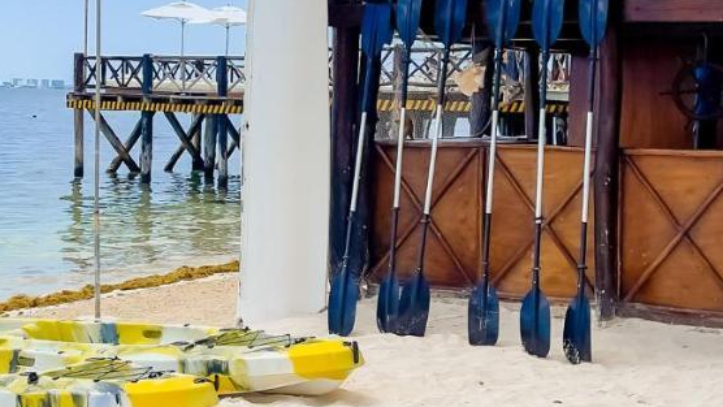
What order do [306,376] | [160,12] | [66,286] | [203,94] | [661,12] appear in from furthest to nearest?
[160,12]
[203,94]
[66,286]
[661,12]
[306,376]

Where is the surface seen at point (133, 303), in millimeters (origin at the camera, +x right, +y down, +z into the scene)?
(-2348, 1033, 12153)

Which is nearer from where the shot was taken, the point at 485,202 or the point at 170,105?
the point at 485,202

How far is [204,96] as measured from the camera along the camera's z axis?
2772 centimetres

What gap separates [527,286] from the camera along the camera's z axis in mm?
9026

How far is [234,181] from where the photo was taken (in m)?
32.7

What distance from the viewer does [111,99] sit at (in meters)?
29.5

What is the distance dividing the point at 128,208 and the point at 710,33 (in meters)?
17.1

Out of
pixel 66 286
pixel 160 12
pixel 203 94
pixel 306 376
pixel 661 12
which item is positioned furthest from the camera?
pixel 160 12

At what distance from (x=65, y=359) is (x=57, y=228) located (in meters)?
14.4

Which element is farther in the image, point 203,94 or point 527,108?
point 203,94

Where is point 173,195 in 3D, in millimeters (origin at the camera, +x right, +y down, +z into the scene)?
(-4355, -175, 27360)

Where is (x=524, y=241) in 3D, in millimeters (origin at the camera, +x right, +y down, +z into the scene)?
(1192, 271, 9044)

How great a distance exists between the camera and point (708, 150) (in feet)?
28.3

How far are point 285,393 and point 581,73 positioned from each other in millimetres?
5090

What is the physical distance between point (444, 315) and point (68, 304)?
4655 millimetres

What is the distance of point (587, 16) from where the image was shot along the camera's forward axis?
8231 millimetres

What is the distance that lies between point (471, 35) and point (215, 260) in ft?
27.6

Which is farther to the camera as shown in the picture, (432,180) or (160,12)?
(160,12)

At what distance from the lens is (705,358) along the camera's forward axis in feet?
25.8

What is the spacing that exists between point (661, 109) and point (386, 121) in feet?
65.2

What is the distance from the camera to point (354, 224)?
9.32 meters

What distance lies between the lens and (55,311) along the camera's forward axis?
37.3 ft
